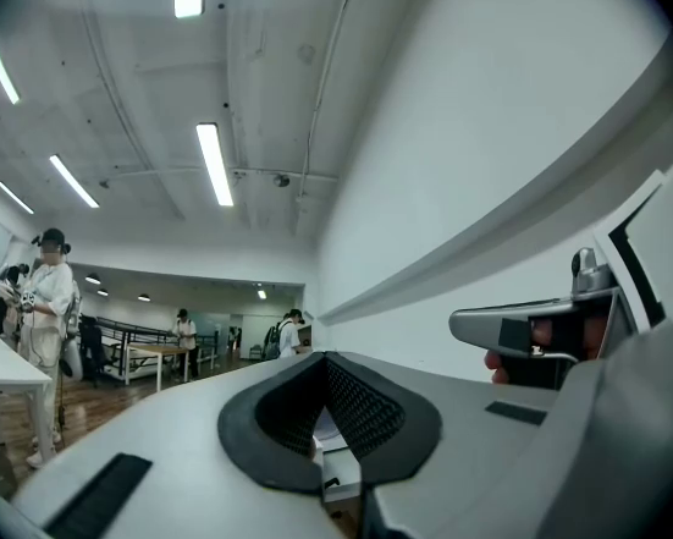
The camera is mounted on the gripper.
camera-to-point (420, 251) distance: 0.83 m.
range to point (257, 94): 1.29 m.
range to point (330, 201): 2.57 m.
